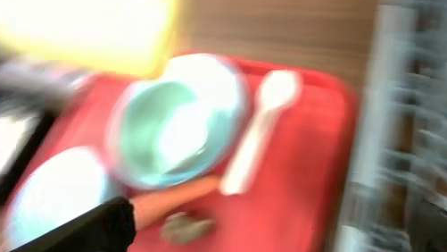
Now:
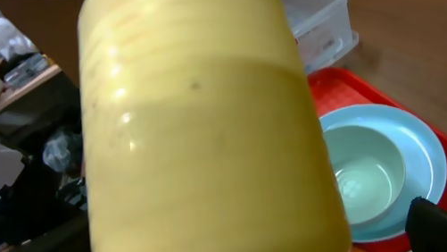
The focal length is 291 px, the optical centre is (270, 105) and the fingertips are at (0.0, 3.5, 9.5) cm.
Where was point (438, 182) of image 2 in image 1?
[236, 95]
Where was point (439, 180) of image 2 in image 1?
[236, 94]
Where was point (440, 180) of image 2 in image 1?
[236, 93]
